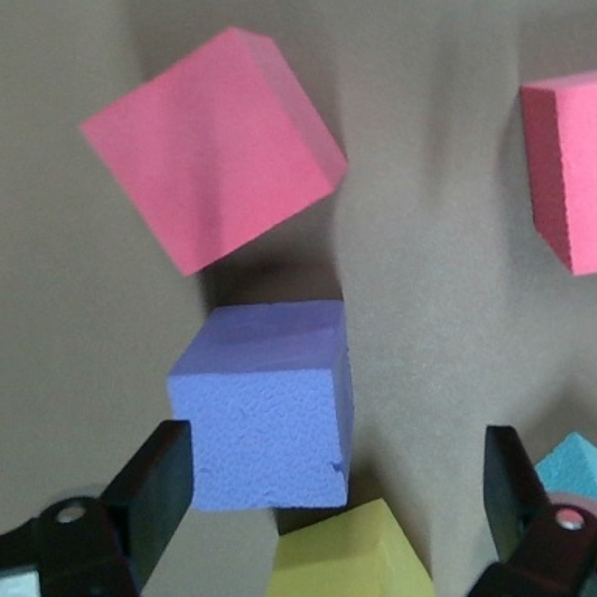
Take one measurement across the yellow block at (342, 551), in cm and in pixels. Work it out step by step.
Real size ≈ 6.6 cm
Edges: (277, 551), (412, 551)
Apparent size = 412 - 277 = 135 px
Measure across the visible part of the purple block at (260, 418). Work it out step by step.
Real size ≈ 8.0 cm
Edges: (257, 306), (264, 508)
Apparent size = √((264 - 257)² + (508 - 306)²) = 202 px
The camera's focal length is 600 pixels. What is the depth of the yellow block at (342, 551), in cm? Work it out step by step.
Depth = focal length × real size / apparent size = 600 × 6.6 / 135 = 29.3 cm
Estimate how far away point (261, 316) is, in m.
0.253
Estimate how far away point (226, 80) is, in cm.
18.4
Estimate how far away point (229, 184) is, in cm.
19.2
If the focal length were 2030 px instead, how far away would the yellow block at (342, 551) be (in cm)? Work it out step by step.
Depth = focal length × real size / apparent size = 2030 × 6.6 / 135 = 99.2 cm
